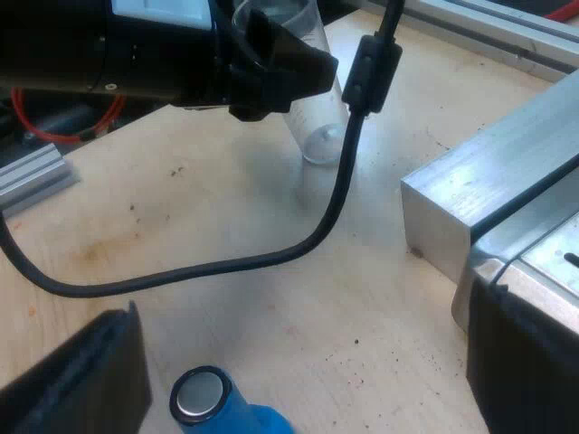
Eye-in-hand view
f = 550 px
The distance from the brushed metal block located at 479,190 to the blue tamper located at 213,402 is 16.5 cm.
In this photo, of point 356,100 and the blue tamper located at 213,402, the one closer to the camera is the blue tamper located at 213,402.
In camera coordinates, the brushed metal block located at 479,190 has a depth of 27.9 cm.
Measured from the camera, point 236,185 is 40.6 cm away.
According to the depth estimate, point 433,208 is 28.2 cm from the camera.
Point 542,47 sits 40.2 cm from the camera.
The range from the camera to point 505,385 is 9.5 cm.
